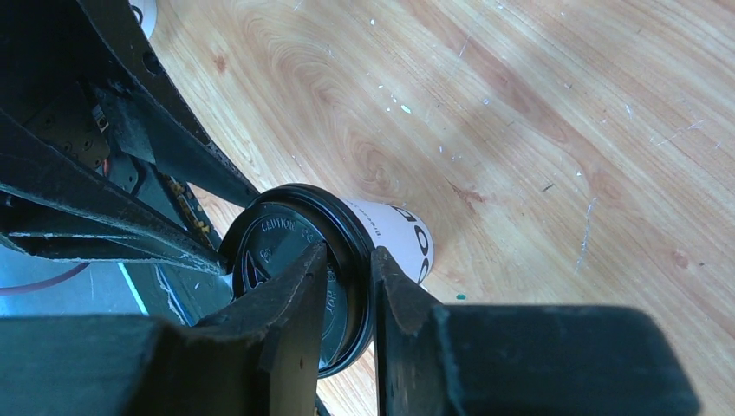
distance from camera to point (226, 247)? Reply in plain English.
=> Its depth is about 17.8 centimetres.
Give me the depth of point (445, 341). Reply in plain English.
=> 3.3 centimetres from the camera.
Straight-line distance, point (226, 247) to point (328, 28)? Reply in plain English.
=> I'd say 19.6 centimetres.
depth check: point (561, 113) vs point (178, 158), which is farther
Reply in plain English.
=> Point (561, 113), by depth.
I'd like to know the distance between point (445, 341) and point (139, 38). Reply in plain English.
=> Close to 16.5 centimetres.
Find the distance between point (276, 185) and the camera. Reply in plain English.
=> 32.1 centimetres from the camera.
